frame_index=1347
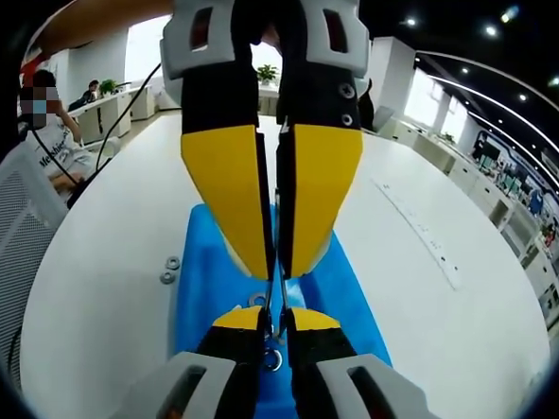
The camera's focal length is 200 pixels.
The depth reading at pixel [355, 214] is 28.7 cm.
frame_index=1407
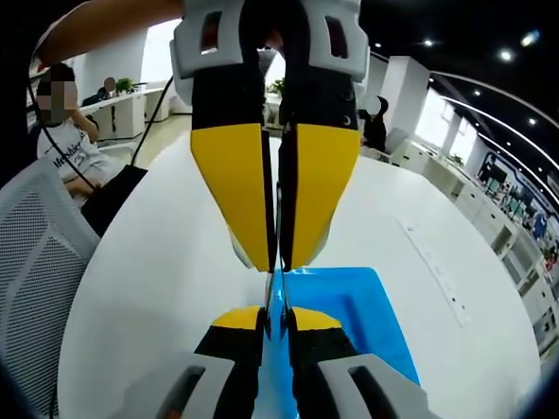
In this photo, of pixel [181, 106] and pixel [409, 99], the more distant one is pixel [181, 106].
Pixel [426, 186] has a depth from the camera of 74.9 cm.
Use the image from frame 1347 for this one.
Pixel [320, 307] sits 15.8 cm from the camera.
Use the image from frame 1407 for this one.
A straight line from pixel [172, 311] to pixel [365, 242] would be 31.2 cm long.
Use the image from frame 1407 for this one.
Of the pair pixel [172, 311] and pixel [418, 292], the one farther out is pixel [418, 292].
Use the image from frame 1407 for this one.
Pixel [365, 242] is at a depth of 32.7 cm.
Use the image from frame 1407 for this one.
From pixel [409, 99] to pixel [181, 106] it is 499.5 cm.
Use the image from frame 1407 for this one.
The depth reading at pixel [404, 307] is 22.3 cm.
